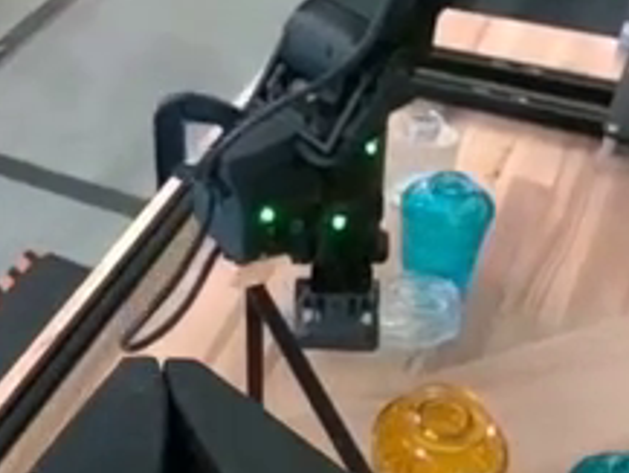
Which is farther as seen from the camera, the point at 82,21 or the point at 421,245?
the point at 82,21

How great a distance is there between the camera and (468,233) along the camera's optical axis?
2.504 feet

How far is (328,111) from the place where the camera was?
1.930 feet

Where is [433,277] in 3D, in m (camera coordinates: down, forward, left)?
(0.032, 0.790, -0.089)

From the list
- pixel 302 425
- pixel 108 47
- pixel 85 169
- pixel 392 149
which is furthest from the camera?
pixel 108 47

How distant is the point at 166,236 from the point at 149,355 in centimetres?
13.7

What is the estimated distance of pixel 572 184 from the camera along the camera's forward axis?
0.93 meters

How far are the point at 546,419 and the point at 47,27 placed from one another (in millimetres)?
2459

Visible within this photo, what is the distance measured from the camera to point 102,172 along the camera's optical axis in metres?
2.29

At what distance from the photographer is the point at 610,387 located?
69.7cm

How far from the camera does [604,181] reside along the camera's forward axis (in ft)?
3.06

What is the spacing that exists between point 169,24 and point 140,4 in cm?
16.5

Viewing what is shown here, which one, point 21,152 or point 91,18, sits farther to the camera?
point 91,18

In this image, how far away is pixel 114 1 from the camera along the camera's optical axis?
2.91 m

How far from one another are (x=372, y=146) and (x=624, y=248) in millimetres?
335

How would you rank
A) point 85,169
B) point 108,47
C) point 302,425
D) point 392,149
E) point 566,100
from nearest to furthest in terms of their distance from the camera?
point 302,425 < point 392,149 < point 566,100 < point 85,169 < point 108,47

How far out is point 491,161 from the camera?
3.118ft

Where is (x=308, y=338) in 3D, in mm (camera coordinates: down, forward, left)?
(69, 653, 7)

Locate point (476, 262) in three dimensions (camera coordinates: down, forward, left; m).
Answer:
(0.021, 0.798, -0.122)

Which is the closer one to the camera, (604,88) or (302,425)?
(302,425)

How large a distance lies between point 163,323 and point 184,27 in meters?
2.18

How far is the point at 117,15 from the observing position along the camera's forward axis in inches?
112.31

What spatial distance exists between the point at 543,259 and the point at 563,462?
0.797 feet
